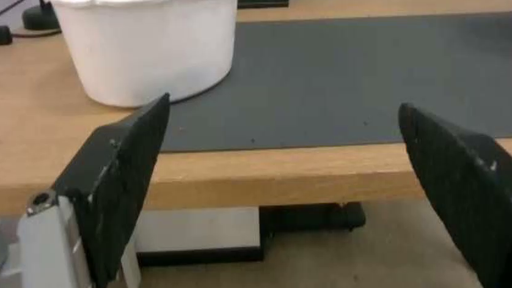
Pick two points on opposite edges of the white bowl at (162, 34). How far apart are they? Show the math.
Actual size ≈ 18.7 cm
Opposite edges: (69, 49), (235, 24)
Size in the image = √((235 − 69)² + (49 − 24)²) = 168 px
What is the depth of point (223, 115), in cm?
32.2
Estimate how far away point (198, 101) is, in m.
0.348
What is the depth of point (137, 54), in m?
0.304
